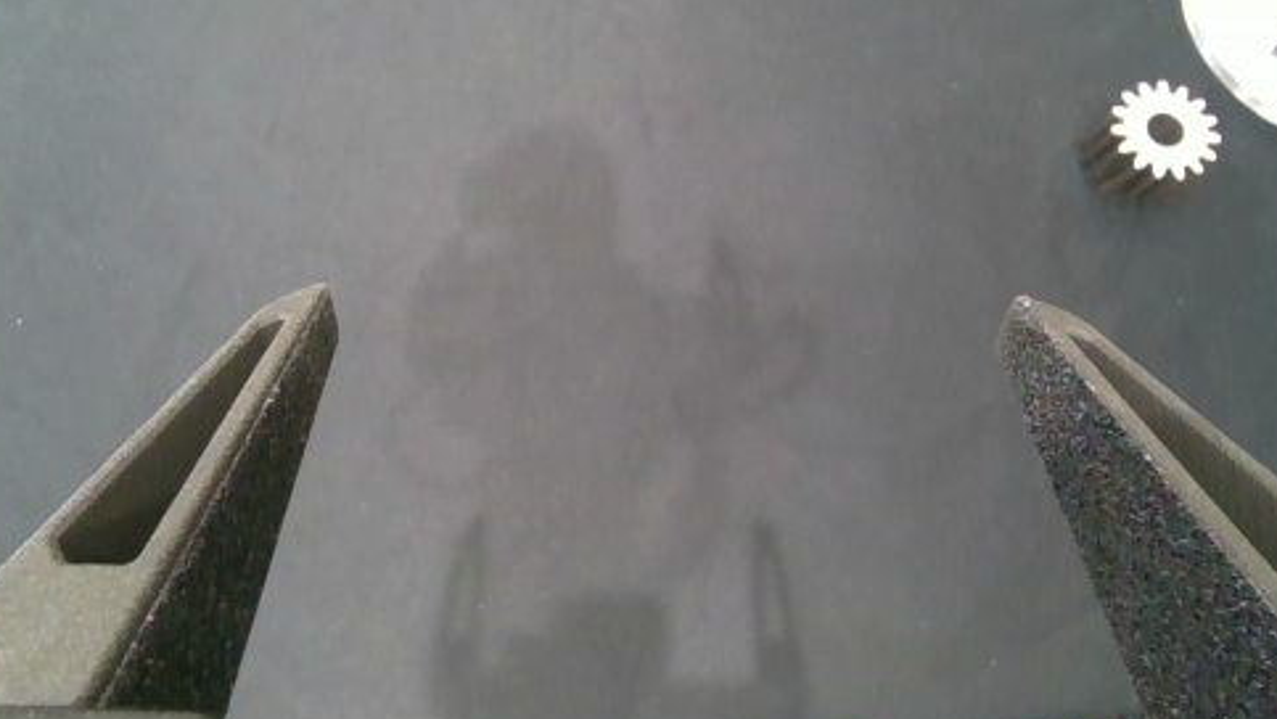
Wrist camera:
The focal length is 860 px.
(1) Find the true width of the small silvery planetary gear at pixel [1154, 146].
Solution: 3.6 cm
(2) Need depth of the small silvery planetary gear at pixel [1154, 146] from the camera.
Solution: 33.2 cm
